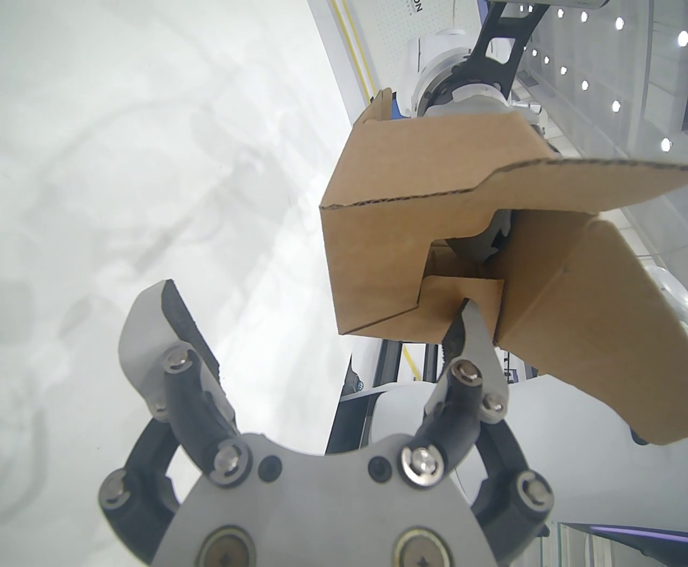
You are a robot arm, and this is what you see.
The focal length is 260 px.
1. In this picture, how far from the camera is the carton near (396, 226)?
82 millimeters
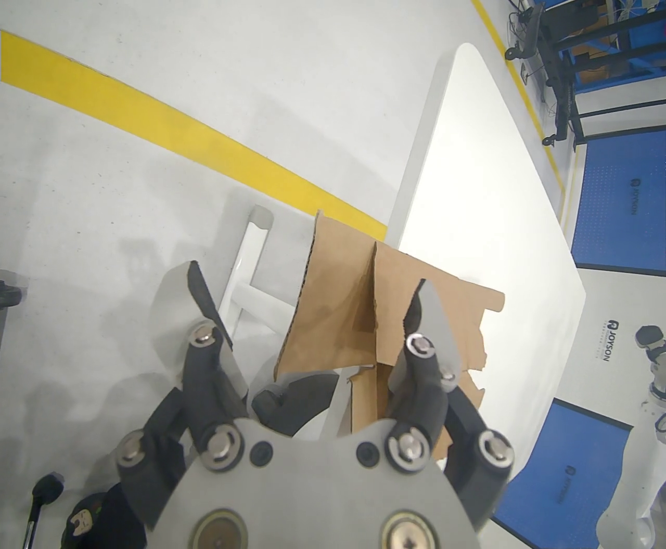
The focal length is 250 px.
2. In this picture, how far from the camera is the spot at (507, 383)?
385 millimeters
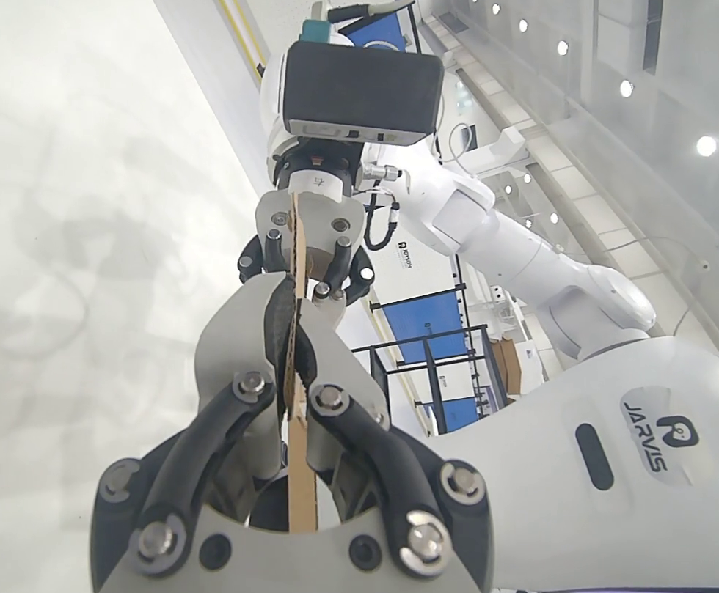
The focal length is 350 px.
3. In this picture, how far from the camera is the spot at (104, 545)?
54 millimeters
